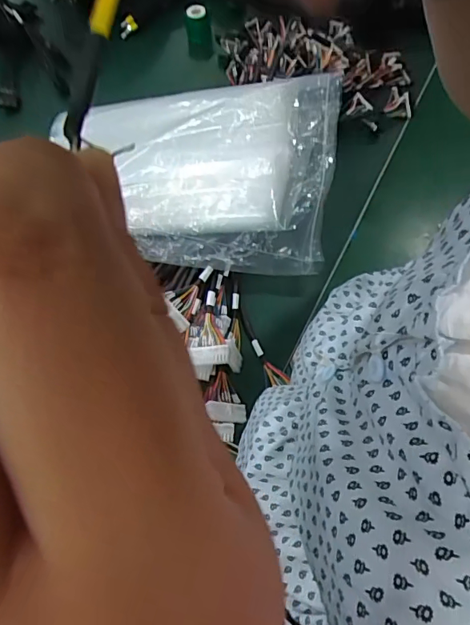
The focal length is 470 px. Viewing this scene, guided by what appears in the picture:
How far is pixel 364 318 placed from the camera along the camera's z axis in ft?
0.987

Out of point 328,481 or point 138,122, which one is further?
point 138,122

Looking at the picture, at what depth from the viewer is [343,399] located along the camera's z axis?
0.259m

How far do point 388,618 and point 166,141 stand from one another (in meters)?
0.596

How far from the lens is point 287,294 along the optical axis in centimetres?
64.0

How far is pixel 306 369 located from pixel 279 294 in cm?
27.3

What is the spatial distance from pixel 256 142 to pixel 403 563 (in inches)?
21.11

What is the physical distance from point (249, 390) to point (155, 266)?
19.8 centimetres

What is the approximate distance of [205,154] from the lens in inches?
24.10

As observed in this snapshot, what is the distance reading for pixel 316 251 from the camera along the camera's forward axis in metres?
0.560

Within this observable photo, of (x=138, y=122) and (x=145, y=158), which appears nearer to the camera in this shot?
(x=145, y=158)

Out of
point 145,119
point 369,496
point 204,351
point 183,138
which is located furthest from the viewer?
point 145,119

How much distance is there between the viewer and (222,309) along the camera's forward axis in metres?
0.610

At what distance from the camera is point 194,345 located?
1.865 feet

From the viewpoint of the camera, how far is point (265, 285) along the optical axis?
0.634m

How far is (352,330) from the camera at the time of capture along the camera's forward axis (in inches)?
11.77

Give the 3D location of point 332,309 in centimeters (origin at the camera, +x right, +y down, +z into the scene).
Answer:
(8.1, -0.3, 39.3)

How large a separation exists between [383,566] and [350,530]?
0.020 m

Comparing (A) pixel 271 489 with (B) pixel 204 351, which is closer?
(A) pixel 271 489

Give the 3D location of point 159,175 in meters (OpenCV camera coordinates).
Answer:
(-0.098, -0.177, 0.614)

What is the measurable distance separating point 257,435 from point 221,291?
0.287 metres

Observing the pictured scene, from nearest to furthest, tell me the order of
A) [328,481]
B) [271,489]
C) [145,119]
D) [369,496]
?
1. [369,496]
2. [328,481]
3. [271,489]
4. [145,119]

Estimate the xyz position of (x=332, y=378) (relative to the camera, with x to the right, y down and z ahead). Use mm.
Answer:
(58, 39, 279)
